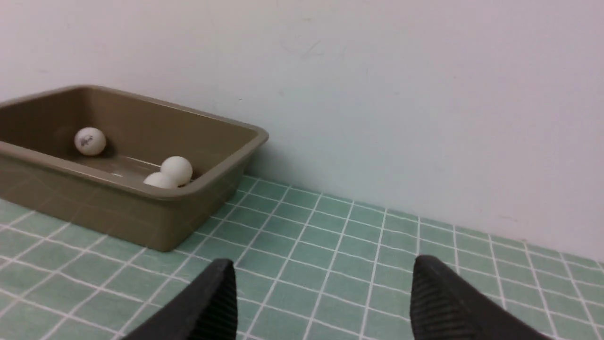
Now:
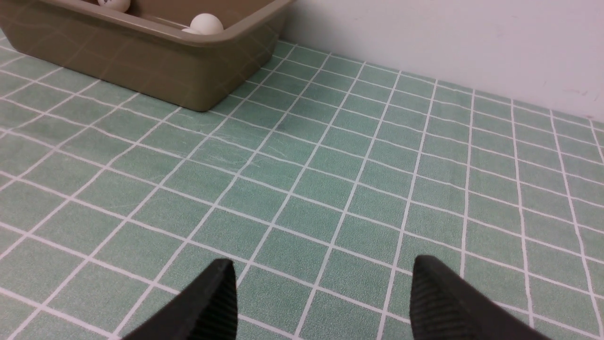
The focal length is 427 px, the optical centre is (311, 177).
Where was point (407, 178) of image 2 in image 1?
[360, 311]
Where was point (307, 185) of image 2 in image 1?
[264, 325]
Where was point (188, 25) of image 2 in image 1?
[159, 166]
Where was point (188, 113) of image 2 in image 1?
[153, 253]
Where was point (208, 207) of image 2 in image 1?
out of view
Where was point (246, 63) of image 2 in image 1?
[210, 203]
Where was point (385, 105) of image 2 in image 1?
[339, 235]
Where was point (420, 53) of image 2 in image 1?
[370, 185]
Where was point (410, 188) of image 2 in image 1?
[362, 322]
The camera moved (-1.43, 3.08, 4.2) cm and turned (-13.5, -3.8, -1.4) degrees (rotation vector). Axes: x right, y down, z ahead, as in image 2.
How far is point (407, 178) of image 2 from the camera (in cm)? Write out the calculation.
Match in image 1: (360, 311)
Lens distortion: small
With the camera's turn undone = (360, 311) rotated by (13.5, 3.8, 1.4) degrees = (384, 208)
Shift in y = 208 - 178 = 30 px
Pixels from centre = 208 - 177 = 31 px
Depth = (focal length * move down - pixels from centre * move ahead) / shift = (427 * 3.08 - 31 * 4.2) / 30 = (1315.16 - 130.2) / 30 = 1184.96 / 30 = 39.5 cm
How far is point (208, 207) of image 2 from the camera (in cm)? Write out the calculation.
Match in image 1: out of view, so can't triangulate
Depth by eye ~ 33.2 cm
